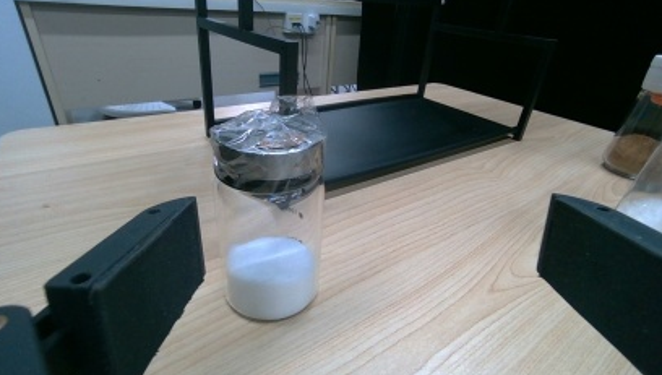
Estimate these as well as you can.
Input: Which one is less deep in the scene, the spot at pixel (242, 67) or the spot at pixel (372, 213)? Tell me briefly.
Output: Going with the spot at pixel (372, 213).
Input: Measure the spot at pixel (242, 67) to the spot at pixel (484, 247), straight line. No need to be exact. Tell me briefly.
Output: About 1645 millimetres apart.
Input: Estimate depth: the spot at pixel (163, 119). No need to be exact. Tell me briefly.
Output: Its depth is about 528 millimetres.
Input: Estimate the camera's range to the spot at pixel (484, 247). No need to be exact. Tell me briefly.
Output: About 304 millimetres.
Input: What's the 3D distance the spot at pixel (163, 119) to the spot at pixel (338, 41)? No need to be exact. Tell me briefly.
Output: The distance is about 1566 millimetres.
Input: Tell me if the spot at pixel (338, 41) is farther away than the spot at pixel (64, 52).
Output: Yes
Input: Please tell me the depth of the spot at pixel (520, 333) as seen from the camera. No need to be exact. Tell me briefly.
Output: Depth: 225 millimetres.
